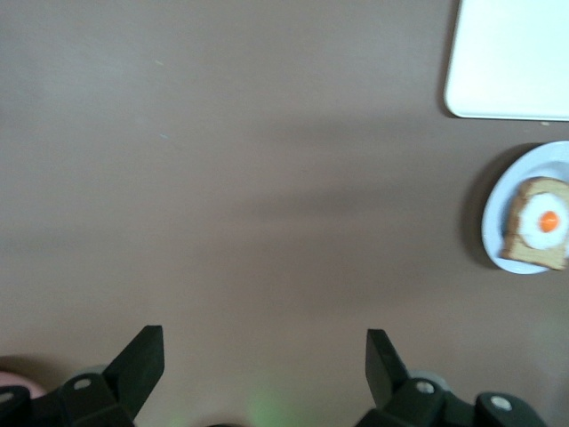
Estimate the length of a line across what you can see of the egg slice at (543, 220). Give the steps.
Real size ≈ 8.9 cm
Edges: (543, 193), (543, 249)
Size in pixels = 249 − 193 = 56 px
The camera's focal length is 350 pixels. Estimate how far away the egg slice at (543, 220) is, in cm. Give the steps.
Distance from the camera = focal length × real size ÷ size in pixels = 350 × 8.9 ÷ 56 = 55.6 cm
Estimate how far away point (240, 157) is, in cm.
46.0
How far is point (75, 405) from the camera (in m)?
0.095
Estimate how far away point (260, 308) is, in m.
0.540
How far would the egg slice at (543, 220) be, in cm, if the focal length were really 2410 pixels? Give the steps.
Distance from the camera = focal length × real size ÷ size in pixels = 2410 × 8.9 ÷ 56 = 383.0 cm
